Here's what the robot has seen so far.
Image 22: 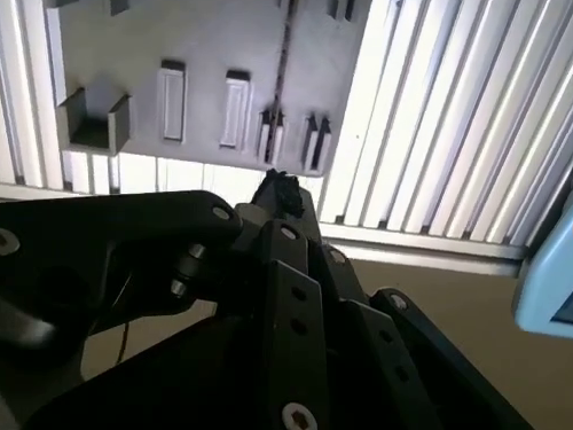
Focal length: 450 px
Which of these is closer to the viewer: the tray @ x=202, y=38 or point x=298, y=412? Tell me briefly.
Closer: point x=298, y=412
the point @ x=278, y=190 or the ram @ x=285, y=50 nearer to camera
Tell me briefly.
The closer one is the point.
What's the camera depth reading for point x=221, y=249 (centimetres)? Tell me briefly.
Looks like 10.5cm.
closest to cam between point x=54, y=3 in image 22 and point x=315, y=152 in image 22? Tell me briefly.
Closer: point x=54, y=3 in image 22
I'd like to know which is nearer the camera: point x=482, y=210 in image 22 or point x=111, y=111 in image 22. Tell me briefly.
It's point x=111, y=111 in image 22.
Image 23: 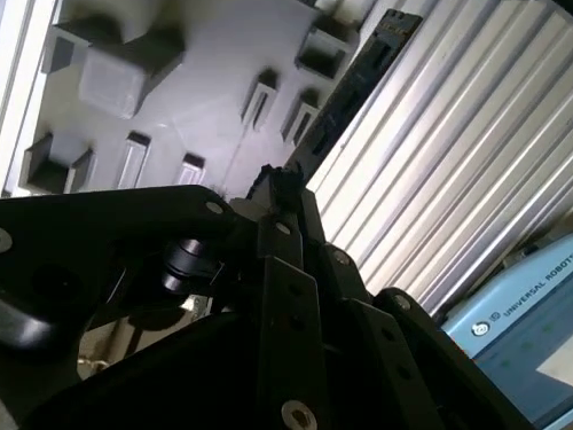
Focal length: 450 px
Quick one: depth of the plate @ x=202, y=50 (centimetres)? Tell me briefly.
Looks like 33.3cm.
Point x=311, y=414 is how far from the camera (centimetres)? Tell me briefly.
6.5cm from the camera.
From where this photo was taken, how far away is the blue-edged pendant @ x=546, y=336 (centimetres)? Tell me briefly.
The camera is 43.5cm from the blue-edged pendant @ x=546, y=336.
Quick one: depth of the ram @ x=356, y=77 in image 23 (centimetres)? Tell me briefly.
15.0cm, roughly.
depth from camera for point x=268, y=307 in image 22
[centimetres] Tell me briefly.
8.4cm, roughly.
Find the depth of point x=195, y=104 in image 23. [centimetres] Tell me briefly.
Looks like 35.0cm.
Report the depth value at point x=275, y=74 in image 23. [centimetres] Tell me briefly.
That's 34.3cm.
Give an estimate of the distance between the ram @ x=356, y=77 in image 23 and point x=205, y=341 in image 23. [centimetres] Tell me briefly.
They're about 10.5cm apart.
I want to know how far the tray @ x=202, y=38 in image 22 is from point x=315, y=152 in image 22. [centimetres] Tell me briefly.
It's about 11.5cm.
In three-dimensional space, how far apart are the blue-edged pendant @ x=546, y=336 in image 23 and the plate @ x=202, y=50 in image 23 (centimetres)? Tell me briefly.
Approximately 40.4cm.
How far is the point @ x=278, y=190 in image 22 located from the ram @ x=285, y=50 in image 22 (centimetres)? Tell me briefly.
About 20.1cm apart.
